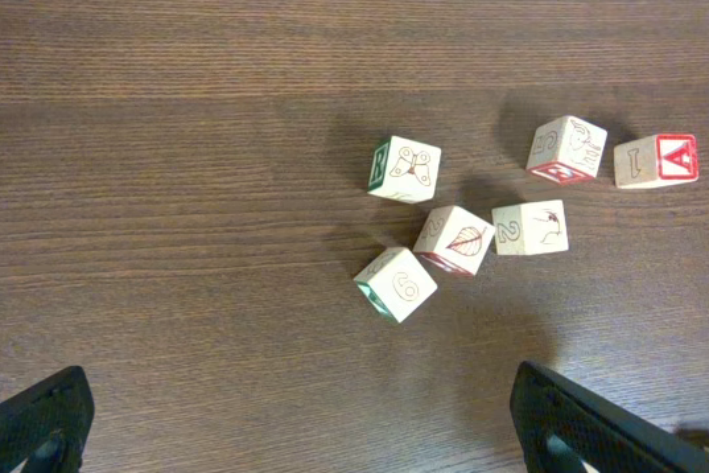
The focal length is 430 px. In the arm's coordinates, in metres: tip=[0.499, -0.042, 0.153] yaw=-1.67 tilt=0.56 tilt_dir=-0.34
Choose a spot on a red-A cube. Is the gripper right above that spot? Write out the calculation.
Red-A cube: at (656, 159)
Where the gripper would land: (262, 315)
Gap right in the picture ≈ 0.246 m
Gap up in the picture ≈ 0.099 m
Picture right, in the arm's axes = (cos(yaw), sin(yaw)) = (cos(-1.67), sin(-1.67)) = (-0.099, -0.995)
Picture up, in the arm's axes = (-sin(yaw), cos(yaw)) = (0.995, -0.099)
Move = gap right × picture right + gap up × picture up = 0.246 × (-0.099, -0.995) + 0.099 × (0.995, -0.099) = (0.074, -0.255) m
Goal = tip + move = (0.499, -0.042) + (0.074, -0.255) = (0.573, -0.297) m
Distance to move = √(0.074² + (-0.255)²) = 0.266 m
Lined up (within 0.02 m)? 0.266 ≥ 0.02, so no
